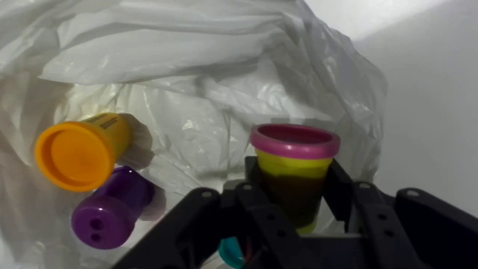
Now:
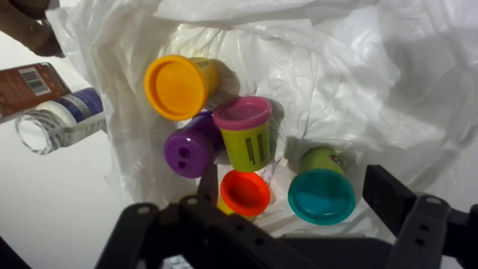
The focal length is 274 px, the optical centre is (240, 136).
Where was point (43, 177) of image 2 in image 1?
out of view
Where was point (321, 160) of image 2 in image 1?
hidden
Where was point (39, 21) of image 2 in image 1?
out of view
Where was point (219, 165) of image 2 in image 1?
[143, 222]
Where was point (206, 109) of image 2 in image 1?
[121, 165]
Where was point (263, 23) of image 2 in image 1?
[167, 80]
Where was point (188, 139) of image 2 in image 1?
[100, 208]
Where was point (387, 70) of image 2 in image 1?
[293, 115]
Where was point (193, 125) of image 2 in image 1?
[105, 188]
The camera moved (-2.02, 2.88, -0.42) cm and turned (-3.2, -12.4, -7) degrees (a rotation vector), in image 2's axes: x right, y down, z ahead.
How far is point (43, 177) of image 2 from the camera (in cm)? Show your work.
Match in image 1: out of view, so can't triangulate
Depth by eye: about 42.2 cm
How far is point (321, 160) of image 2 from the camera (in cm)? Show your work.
Match in image 1: hidden, so can't triangulate
Depth by eye: about 22.5 cm
